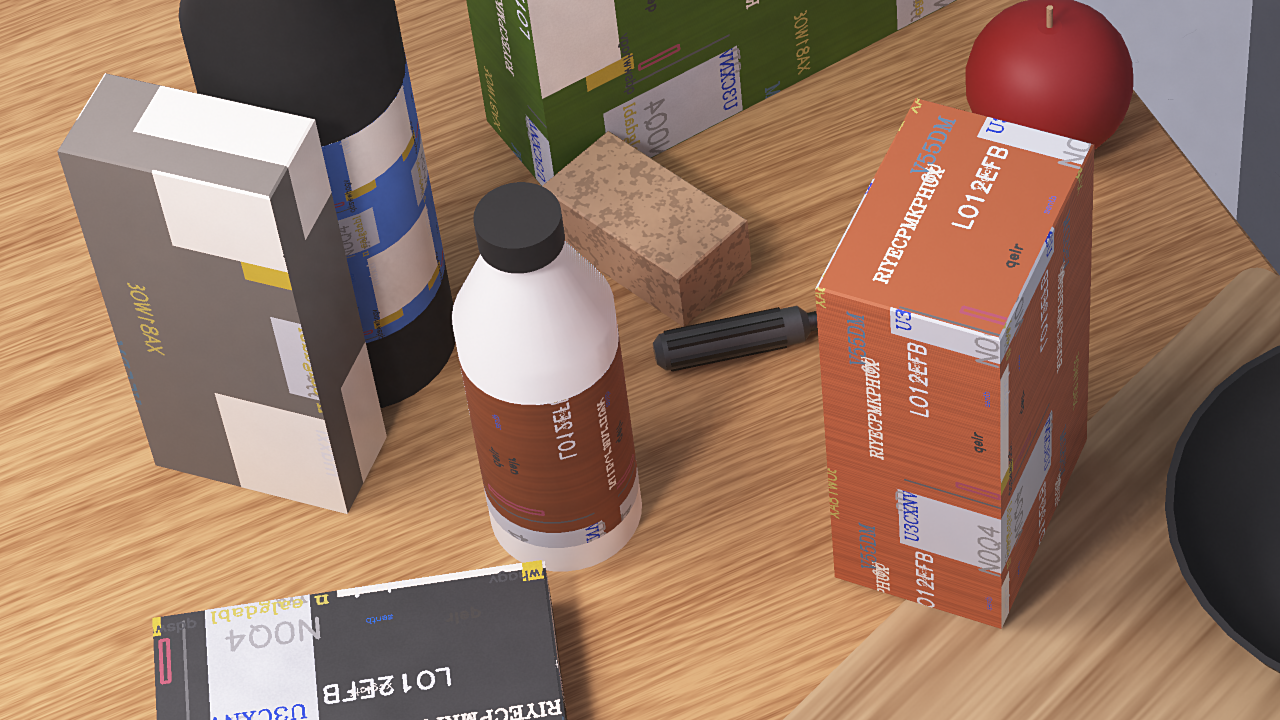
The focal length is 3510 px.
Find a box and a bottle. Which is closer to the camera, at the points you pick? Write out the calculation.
Box: pixel (650, 228), depth ≈ 136.4 cm
Bottle: pixel (545, 387), depth ≈ 121.7 cm
Compare the depths: 121.7 < 136.4
Answer: bottle
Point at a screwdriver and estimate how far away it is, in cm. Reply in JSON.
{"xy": [733, 337], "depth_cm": 134.8}
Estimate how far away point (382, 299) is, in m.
1.313
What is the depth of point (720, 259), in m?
1.364
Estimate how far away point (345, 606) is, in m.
1.265
